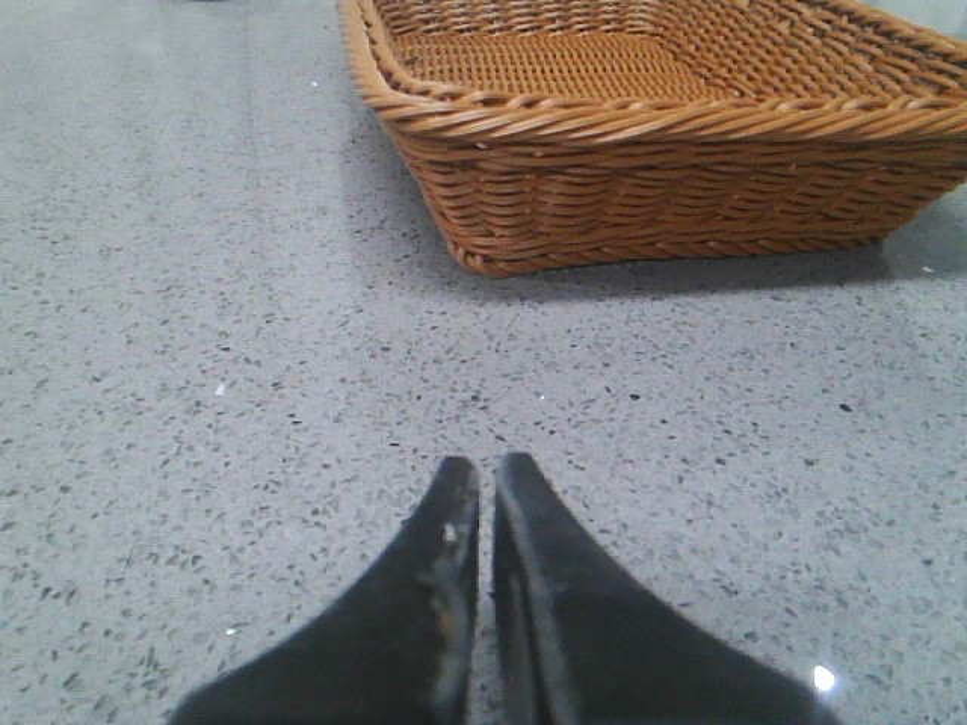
<question>How far off is the brown wicker basket located at (579, 132) from the hand's fingertips?</question>
<answer>12.4 cm</answer>
